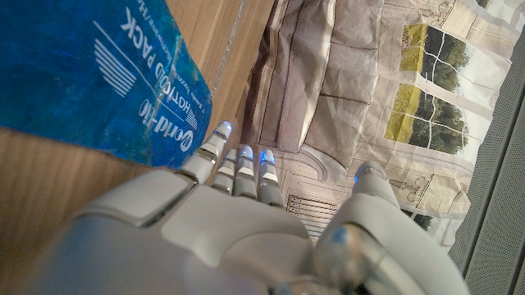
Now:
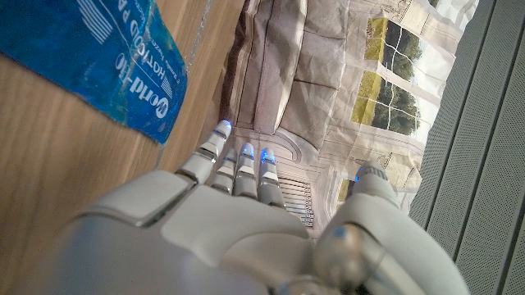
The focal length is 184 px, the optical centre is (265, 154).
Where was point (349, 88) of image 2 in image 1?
[383, 102]
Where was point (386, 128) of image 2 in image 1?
[427, 146]
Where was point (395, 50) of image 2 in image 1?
[437, 58]
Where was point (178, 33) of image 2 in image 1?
[204, 61]
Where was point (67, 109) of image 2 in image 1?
[89, 166]
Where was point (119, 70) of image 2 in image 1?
[143, 116]
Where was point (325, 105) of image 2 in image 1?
[354, 120]
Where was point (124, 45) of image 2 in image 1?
[148, 90]
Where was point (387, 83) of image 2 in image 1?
[427, 95]
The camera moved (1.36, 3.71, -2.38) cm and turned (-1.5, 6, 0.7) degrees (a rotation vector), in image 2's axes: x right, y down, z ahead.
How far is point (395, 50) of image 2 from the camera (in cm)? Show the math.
Same point in image 1: (437, 58)
Lens distortion: small, but non-square pixels can throw off triangulation
Depth: about 62.7 cm
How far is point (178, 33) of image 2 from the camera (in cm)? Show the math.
Same point in image 1: (204, 61)
Lens distortion: small, but non-square pixels can throw off triangulation
Depth: about 25.4 cm
